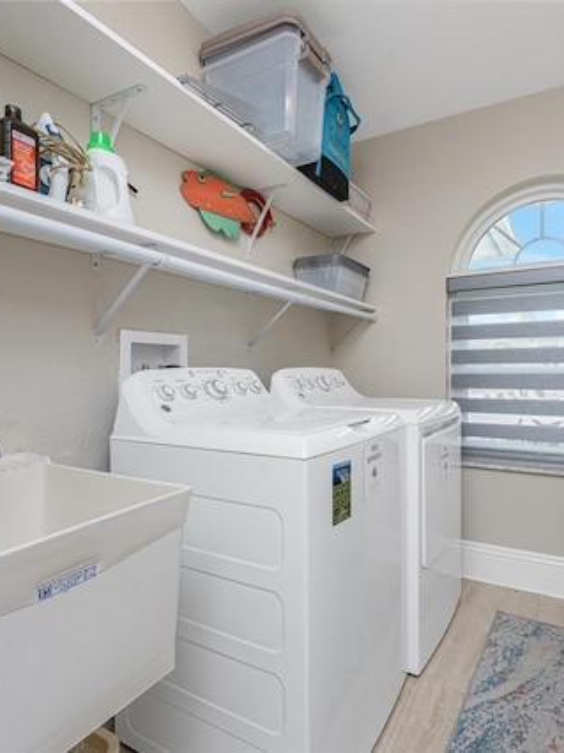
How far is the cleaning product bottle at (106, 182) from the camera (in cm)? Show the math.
Edges: (102, 130), (110, 218)
Physical span ≈ 25.4 cm
Span in pixels = sqrt((110 - 102)^2 + (218 - 130)^2) = 88 px
Focal length ≈ 460 px
Depth = focal length * physical span / span in pixels = 460 * 25.4 / 88 = 132.8 cm
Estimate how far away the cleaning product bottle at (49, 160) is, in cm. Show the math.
Edges: (48, 112), (54, 199)
Physical span ≈ 22.5 cm
Span in pixels = sqrt((54 - 48)^2 + (199 - 112)^2) = 87 px
Depth = focal length * physical span / span in pixels = 460 * 22.5 / 87 = 119.0 cm
